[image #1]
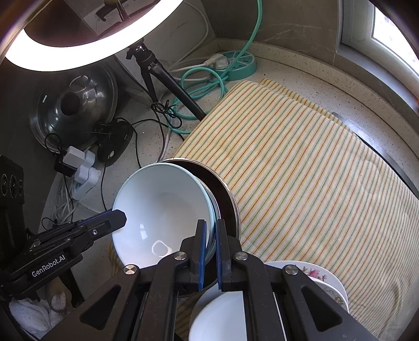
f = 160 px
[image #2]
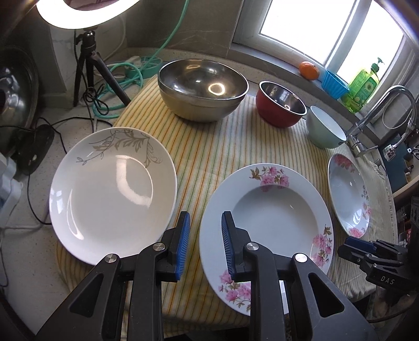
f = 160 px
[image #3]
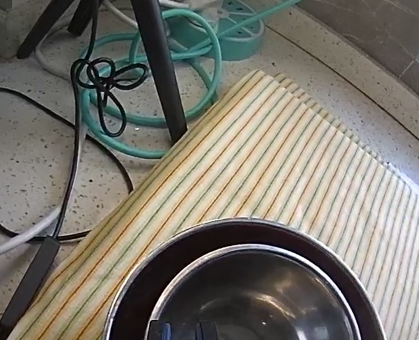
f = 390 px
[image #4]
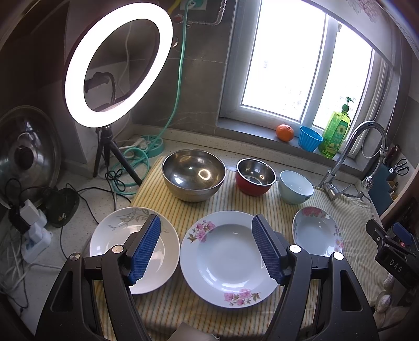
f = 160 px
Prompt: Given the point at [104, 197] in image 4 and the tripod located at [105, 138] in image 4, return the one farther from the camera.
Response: point at [104, 197] in image 4

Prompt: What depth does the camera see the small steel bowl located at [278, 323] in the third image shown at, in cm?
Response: 17.6

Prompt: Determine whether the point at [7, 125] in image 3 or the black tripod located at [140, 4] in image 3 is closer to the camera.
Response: black tripod located at [140, 4] in image 3

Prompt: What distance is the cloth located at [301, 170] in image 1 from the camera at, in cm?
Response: 19.1

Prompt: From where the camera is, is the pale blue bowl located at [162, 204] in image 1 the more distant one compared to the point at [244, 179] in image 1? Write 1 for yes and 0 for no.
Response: 0

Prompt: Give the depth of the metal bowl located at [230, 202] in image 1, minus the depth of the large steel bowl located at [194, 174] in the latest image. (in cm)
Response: -25.9

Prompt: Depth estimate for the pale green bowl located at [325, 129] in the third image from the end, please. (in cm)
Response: 24.3

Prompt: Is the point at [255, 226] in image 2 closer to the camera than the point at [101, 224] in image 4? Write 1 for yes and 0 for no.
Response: 1

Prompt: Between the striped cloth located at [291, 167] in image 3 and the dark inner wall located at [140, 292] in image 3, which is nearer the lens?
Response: dark inner wall

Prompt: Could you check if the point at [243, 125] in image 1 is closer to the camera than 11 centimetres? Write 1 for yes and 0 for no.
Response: 0

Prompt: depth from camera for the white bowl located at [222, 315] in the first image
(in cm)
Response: 14.6

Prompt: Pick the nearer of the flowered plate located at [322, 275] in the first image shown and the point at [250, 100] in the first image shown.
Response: flowered plate located at [322, 275] in the first image shown

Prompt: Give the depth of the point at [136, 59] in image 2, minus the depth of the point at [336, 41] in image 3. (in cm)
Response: -15.8

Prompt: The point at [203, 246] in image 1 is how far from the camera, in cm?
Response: 8.9

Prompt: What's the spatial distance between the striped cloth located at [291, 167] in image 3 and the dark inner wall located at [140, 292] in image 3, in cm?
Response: 19.7

